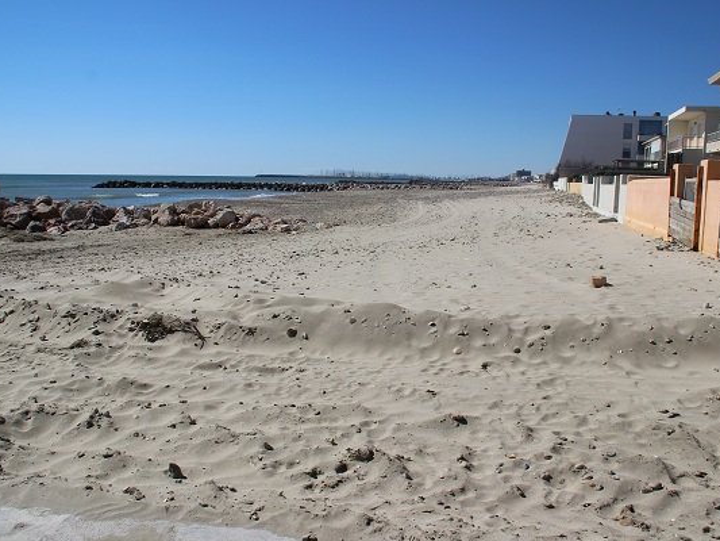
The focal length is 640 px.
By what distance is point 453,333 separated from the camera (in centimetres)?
658

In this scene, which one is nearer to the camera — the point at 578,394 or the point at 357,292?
the point at 578,394

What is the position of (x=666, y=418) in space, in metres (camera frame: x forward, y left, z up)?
(4.76, -2.29, -1.10)

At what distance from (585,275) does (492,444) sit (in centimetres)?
549

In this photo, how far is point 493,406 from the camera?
5.09 m

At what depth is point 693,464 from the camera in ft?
13.7

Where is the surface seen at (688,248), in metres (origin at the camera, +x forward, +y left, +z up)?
(11.19, -5.76, 0.39)

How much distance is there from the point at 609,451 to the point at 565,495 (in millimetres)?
716

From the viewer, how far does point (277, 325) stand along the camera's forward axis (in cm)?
709

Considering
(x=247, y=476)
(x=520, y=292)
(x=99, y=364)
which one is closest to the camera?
(x=247, y=476)

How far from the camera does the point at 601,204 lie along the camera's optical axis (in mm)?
21516

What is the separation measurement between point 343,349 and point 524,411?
2.22 metres

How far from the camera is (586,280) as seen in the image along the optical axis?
29.0 ft

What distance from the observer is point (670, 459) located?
4.24 m

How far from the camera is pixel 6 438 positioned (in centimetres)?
477

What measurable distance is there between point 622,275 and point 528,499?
6142mm

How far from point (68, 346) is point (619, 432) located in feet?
18.0

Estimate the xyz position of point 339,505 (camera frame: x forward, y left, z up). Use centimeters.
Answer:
(374, 12, -137)

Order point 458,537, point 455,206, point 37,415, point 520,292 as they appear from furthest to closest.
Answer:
point 455,206
point 520,292
point 37,415
point 458,537

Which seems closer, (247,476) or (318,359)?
(247,476)

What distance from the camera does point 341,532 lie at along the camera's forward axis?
346cm

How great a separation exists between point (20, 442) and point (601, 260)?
8.95 metres
